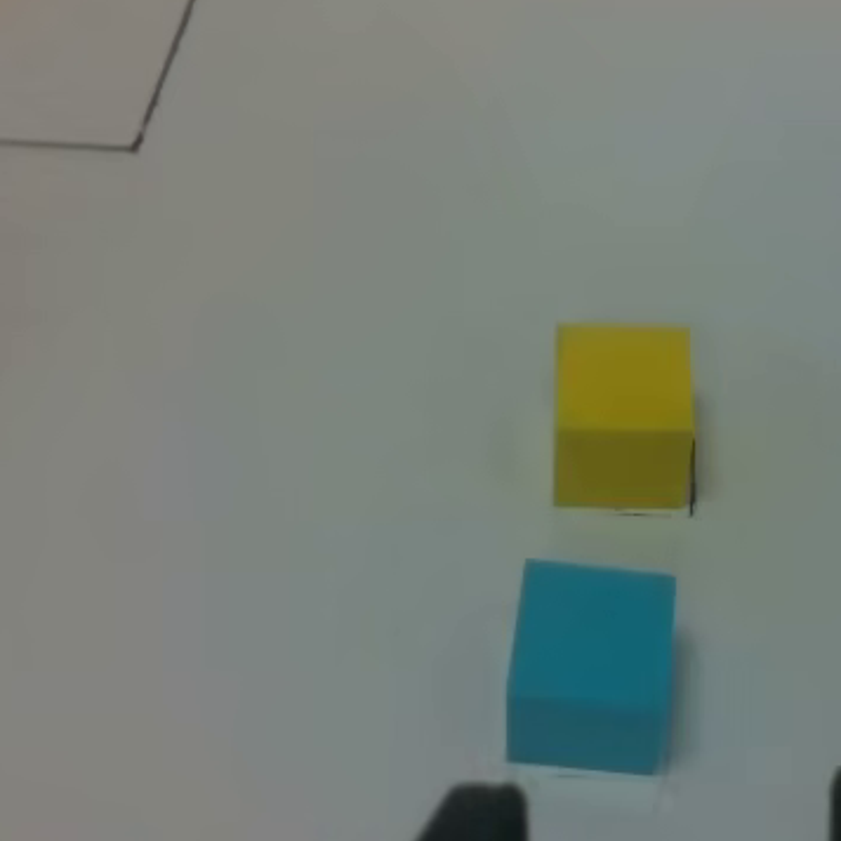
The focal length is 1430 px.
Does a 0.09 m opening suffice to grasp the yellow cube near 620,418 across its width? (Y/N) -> Y
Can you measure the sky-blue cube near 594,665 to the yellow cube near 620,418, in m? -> 0.081 m
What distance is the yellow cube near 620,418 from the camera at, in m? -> 0.413 m
